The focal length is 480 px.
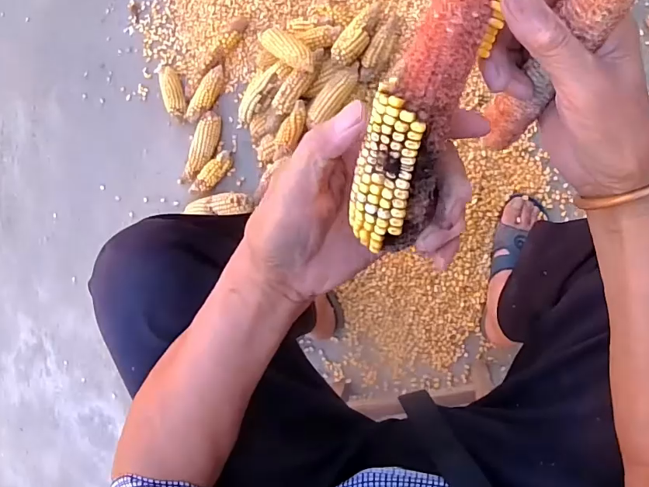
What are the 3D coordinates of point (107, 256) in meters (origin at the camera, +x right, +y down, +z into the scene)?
(-0.177, 0.013, 0.358)

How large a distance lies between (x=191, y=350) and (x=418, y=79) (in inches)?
8.52

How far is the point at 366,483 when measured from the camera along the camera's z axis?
37.2 cm

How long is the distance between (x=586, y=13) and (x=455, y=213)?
0.111m

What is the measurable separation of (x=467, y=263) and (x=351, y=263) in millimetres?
517

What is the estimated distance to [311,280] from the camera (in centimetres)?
28.0

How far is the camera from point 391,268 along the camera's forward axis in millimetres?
773

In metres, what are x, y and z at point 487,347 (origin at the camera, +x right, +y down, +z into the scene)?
(0.270, 0.180, 0.764)

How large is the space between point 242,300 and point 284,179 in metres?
0.091

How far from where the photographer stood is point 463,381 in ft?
2.537

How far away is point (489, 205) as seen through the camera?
0.720m

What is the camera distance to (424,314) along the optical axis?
777 mm

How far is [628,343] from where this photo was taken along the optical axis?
0.805 ft

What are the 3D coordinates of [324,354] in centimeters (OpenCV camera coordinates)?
(-0.5, 19.3, 82.7)

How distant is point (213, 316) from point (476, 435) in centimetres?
24.8

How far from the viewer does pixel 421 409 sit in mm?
458

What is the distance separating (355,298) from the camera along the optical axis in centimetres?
79.8

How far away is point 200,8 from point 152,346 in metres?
0.687
